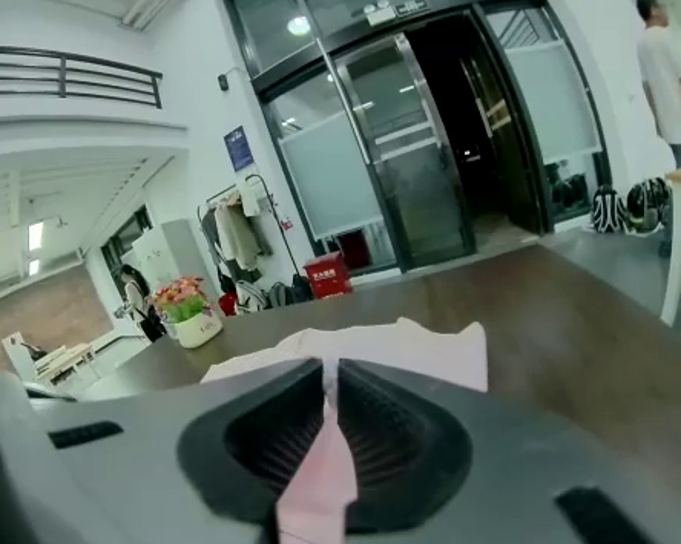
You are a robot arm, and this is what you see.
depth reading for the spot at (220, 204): 2.10 m.
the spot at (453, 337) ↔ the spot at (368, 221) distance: 2.32 m.
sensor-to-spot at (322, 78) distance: 2.02 m.
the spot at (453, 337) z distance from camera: 0.28 m.
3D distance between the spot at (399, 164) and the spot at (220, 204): 1.87 m.
